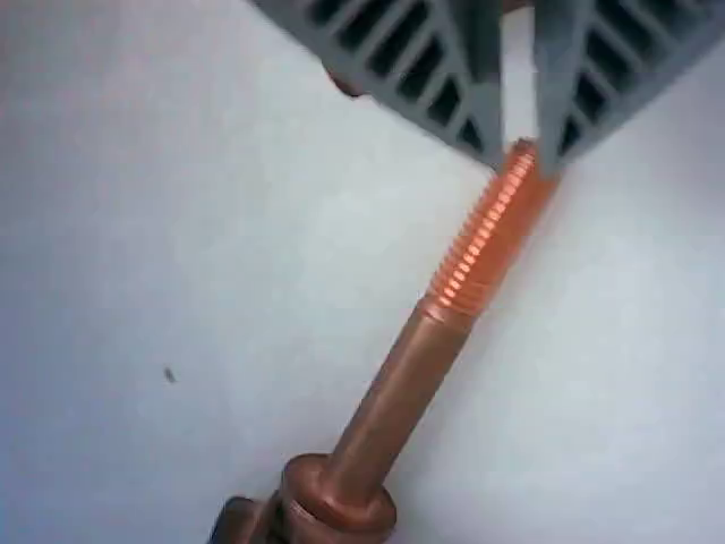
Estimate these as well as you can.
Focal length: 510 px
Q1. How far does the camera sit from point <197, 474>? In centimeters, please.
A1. about 15.0 cm

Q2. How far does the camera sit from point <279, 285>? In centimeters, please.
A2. about 16.9 cm

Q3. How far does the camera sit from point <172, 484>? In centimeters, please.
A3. about 14.8 cm

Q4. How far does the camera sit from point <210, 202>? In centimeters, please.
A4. about 17.3 cm

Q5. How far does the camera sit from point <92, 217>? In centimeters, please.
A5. about 16.5 cm

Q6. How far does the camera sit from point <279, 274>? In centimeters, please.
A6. about 17.0 cm

